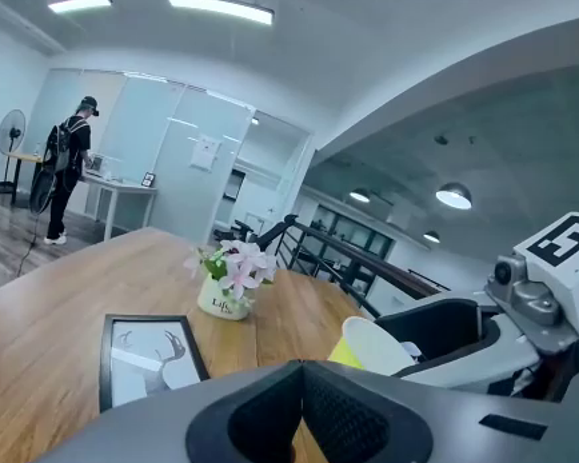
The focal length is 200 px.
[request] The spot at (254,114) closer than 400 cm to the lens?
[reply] Yep.
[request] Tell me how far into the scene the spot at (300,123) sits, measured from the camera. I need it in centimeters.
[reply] 305.5 cm.
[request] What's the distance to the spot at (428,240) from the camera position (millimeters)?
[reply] 5369 mm.
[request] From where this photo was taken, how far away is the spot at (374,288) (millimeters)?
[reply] 6366 mm.
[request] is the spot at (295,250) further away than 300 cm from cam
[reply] Nope.
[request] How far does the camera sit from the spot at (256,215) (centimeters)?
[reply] 533.3 cm.
